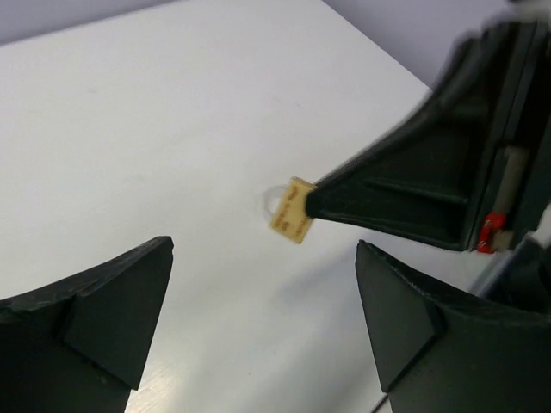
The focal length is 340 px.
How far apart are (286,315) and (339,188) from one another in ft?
0.804

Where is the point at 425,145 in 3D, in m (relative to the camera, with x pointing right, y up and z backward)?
(0.070, 0.030, -0.156)

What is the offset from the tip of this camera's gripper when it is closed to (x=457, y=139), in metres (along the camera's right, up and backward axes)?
(0.088, 0.048, -0.002)

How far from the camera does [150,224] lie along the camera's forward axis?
15.79 inches

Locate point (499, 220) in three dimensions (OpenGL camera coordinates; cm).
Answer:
(9.9, -0.5, -14.8)

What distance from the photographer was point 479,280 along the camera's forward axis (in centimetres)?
45.0

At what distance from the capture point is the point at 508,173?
0.465 feet

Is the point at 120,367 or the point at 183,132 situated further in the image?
the point at 183,132

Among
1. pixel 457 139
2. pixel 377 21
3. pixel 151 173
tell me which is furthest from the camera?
pixel 377 21

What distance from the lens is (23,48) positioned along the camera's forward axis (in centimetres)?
49.6

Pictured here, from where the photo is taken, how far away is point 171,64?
0.540 meters

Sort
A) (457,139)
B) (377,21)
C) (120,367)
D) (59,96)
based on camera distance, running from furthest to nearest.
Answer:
(377,21) → (59,96) → (457,139) → (120,367)

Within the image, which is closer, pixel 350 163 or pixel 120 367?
pixel 120 367

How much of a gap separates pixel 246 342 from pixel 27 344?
0.316 m

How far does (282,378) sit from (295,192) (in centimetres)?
24.6

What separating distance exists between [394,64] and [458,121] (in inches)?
23.34

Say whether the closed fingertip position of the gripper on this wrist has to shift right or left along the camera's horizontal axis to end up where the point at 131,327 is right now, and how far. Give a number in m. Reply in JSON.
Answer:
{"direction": "left", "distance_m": 0.041}

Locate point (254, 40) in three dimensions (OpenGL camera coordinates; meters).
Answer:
(-0.039, 0.308, -0.613)

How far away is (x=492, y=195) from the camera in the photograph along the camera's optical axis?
14.5cm

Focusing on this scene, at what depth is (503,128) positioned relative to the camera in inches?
5.36

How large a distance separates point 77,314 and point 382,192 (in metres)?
0.138

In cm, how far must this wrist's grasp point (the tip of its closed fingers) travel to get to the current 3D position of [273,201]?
30.1

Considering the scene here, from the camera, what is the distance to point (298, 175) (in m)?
0.479

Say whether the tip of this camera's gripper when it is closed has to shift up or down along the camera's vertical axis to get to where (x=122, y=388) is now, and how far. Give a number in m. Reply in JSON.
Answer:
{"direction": "down", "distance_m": 0.039}

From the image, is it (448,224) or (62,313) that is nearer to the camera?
(62,313)

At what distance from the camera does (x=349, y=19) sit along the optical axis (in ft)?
2.430

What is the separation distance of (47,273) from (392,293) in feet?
1.227
